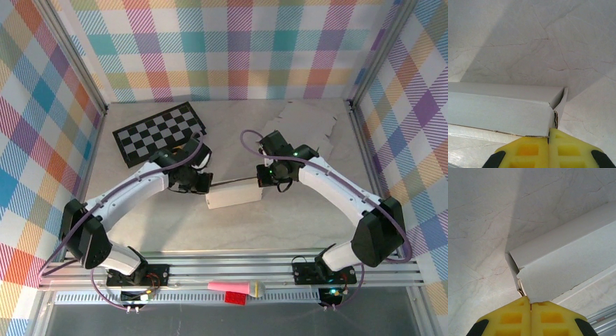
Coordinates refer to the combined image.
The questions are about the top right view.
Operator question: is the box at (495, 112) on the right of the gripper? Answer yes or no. no
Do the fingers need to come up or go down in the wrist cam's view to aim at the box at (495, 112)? up
